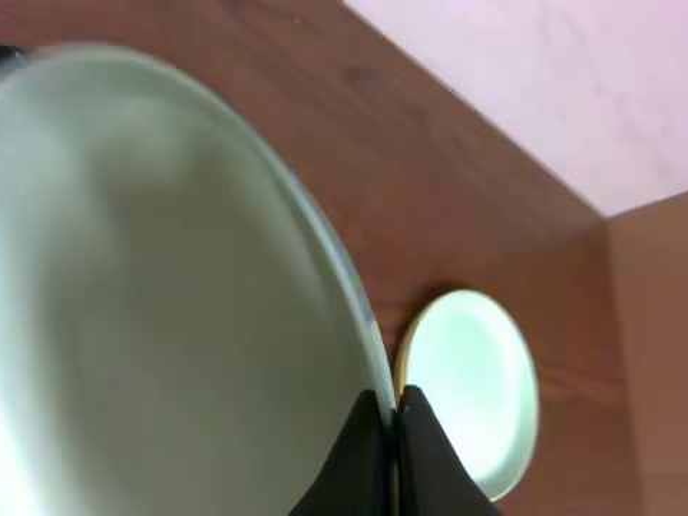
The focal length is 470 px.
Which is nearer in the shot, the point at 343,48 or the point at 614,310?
the point at 343,48

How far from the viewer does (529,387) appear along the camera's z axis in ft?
1.52

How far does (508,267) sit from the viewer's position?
1.845ft

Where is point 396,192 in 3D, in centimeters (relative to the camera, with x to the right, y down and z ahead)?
(5.4, -6.7, 47.3)

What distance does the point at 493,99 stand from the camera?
60.8 cm

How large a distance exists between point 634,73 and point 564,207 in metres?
0.23

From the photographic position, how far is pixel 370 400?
0.280 feet

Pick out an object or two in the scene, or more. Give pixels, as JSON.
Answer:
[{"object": "pale mint plate", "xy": [111, 288]}]

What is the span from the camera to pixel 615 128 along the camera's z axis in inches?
24.49

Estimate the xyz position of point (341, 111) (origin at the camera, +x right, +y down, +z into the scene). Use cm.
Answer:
(-0.1, -14.4, 45.8)

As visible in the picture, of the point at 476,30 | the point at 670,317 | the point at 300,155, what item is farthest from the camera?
the point at 670,317

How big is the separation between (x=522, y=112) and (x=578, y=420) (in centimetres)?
41.3

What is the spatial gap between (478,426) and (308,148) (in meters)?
0.30

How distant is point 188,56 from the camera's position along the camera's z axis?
0.37 meters

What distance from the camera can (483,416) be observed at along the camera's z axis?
442mm

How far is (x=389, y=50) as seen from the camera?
1.766 feet

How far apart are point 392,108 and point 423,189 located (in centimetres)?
9.8

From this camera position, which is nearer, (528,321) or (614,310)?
(528,321)
